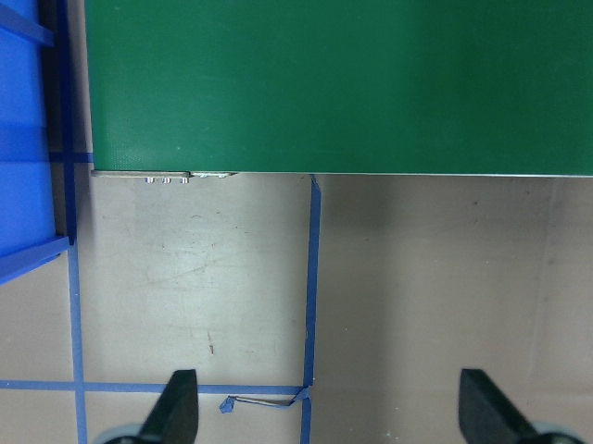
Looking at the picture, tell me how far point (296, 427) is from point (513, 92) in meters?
0.391

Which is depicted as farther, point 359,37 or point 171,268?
point 171,268

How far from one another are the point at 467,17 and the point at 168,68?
23.8 centimetres

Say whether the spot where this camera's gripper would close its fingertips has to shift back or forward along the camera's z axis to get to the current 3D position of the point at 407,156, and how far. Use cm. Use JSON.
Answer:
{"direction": "forward", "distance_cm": 19.0}

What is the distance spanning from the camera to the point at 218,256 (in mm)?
434

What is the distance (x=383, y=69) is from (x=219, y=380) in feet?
1.131

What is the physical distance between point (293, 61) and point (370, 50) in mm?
61

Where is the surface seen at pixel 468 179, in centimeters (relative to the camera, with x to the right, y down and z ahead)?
(16.8, -4.4, 42.7)

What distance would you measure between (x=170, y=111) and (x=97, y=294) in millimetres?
213

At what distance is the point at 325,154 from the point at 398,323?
207mm

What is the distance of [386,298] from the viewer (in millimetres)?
445

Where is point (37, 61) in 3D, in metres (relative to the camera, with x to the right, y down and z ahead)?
(-0.233, -0.145, 0.381)

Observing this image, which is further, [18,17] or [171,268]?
[171,268]

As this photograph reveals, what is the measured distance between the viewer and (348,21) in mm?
335

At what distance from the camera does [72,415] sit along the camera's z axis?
456mm

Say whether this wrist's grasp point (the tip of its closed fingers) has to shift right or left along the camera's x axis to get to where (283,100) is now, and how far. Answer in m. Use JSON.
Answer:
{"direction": "left", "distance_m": 0.024}

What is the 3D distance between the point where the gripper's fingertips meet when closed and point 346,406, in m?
0.335

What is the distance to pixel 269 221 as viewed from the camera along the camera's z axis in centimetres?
42.9

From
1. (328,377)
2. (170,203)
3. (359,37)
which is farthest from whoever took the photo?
(328,377)

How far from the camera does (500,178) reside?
427mm

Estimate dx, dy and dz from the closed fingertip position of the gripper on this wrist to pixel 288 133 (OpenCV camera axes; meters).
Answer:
(-0.021, -0.130, 0.186)

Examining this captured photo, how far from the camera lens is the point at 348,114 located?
13.59 inches

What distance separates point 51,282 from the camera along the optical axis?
1.420 ft

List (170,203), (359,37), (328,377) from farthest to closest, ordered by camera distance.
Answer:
(328,377) → (170,203) → (359,37)

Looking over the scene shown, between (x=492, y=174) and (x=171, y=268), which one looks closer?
(x=492, y=174)

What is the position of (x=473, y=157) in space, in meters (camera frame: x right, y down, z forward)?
(0.143, -0.054, 0.352)

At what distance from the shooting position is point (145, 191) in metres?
0.421
